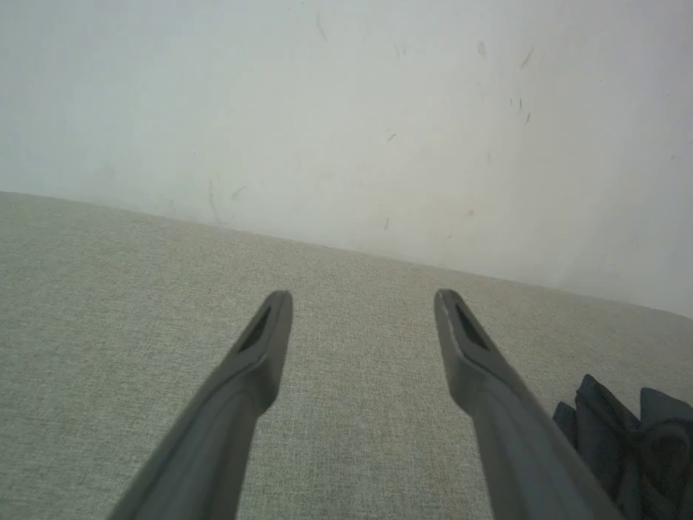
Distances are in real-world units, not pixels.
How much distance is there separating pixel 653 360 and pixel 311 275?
369 mm

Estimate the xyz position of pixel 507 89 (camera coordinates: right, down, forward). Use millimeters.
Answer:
(216, -229, 473)

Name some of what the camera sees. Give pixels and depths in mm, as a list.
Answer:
- pale wall (379, 100): 482 mm
- garment (646, 451): 199 mm

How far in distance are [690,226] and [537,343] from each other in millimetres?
489

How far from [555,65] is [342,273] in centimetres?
39.7

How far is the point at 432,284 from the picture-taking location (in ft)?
1.320

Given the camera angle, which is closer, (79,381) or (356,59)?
(79,381)

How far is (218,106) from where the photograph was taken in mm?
486

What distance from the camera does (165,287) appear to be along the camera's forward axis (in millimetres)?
303

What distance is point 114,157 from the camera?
52.0 cm

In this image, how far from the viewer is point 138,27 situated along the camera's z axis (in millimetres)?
439

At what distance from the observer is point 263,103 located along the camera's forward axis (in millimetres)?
484

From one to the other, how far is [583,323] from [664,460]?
0.230 meters

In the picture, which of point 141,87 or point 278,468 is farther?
point 141,87

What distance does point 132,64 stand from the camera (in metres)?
0.460

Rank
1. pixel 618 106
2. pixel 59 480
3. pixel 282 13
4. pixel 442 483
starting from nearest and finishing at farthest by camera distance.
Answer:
1. pixel 59 480
2. pixel 442 483
3. pixel 282 13
4. pixel 618 106

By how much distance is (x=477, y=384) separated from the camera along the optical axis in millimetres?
76

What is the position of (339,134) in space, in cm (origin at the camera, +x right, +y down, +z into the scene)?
(-1.0, -17.2, 50.5)
